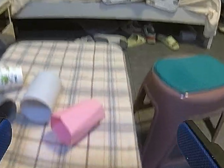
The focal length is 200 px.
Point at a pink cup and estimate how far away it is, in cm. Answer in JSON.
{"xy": [77, 120], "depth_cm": 34.1}
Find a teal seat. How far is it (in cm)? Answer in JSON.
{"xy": [192, 84], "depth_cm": 57.9}
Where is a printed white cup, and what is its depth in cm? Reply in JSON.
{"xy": [6, 75], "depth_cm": 44.8}
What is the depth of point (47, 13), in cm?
156.3
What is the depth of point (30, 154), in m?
0.333
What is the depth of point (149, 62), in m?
1.508
